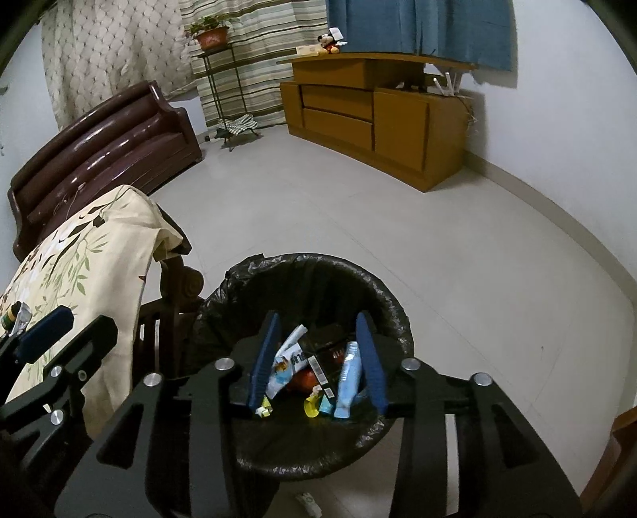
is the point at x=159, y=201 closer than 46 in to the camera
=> no
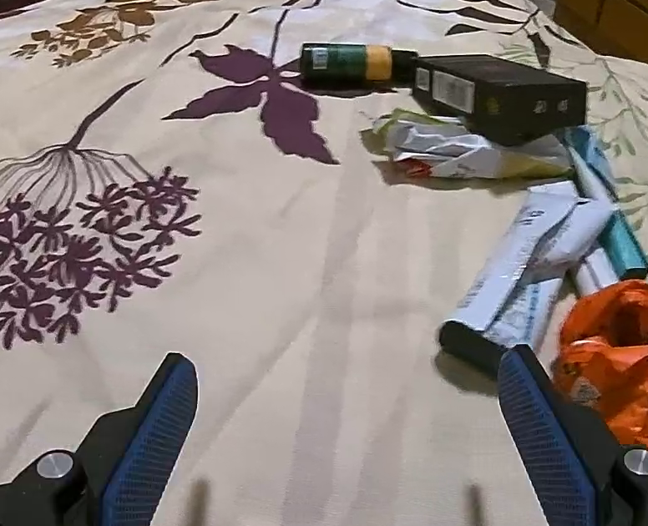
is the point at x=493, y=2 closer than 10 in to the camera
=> no
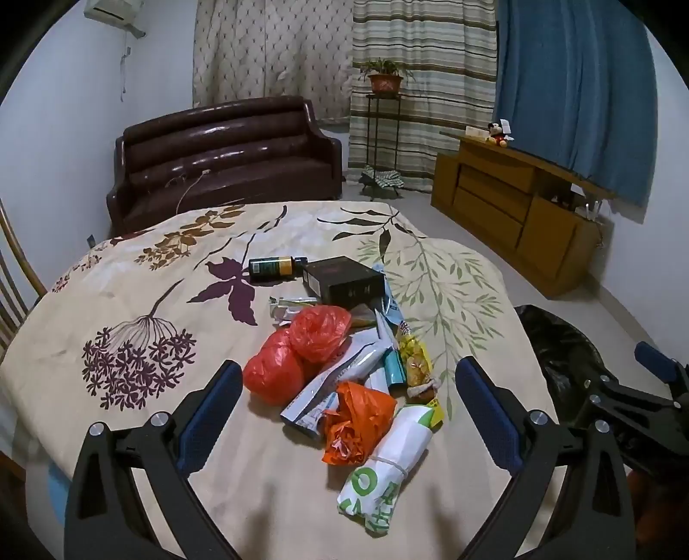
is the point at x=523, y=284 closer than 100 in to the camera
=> yes
